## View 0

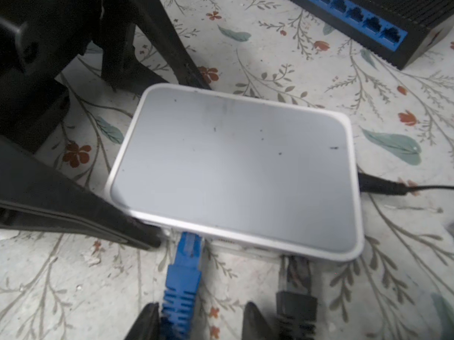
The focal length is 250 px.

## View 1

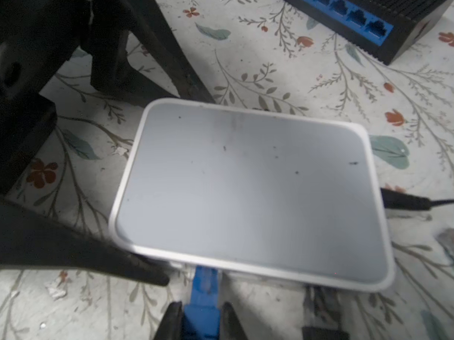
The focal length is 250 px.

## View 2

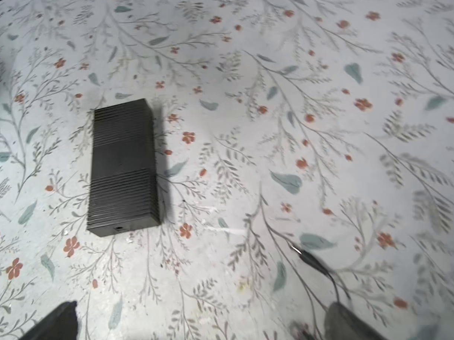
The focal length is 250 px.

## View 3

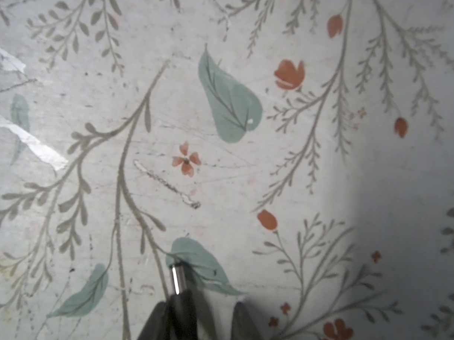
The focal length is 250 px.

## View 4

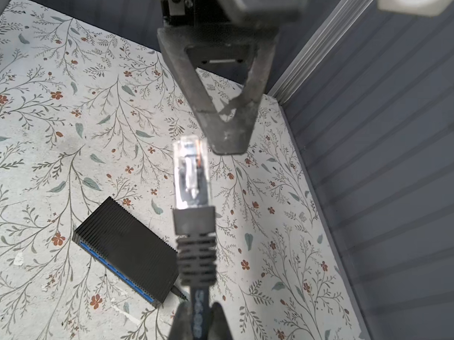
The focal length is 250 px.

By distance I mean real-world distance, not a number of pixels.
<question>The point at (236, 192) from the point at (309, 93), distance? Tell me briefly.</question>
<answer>Just about 433 mm.</answer>
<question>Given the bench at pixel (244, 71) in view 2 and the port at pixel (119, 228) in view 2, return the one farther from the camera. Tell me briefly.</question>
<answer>The bench is more distant.</answer>
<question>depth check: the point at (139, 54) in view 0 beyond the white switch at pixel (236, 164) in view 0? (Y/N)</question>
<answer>Y</answer>
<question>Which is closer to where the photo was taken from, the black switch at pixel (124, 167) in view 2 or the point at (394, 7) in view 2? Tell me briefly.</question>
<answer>The black switch at pixel (124, 167) in view 2 is closest.</answer>
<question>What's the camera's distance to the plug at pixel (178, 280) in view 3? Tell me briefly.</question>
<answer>Maybe 93 mm.</answer>
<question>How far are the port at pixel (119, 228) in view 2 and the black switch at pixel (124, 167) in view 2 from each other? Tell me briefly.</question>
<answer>That's roughly 59 mm.</answer>
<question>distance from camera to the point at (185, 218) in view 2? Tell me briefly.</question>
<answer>Roughly 257 mm from the viewpoint.</answer>
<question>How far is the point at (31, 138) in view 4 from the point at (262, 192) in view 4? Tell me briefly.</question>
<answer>roughly 428 mm</answer>
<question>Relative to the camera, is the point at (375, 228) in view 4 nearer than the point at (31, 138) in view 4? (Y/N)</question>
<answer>N</answer>
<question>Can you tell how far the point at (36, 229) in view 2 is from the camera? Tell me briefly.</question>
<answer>Its depth is about 259 mm.</answer>
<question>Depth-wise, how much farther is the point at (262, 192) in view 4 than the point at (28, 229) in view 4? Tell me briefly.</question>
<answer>Close to 264 mm.</answer>
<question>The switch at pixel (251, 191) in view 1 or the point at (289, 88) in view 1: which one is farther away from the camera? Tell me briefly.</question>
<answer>The more distant is the point at (289, 88) in view 1.</answer>
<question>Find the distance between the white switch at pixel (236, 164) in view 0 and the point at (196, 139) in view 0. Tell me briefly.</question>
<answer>It's about 21 mm.</answer>
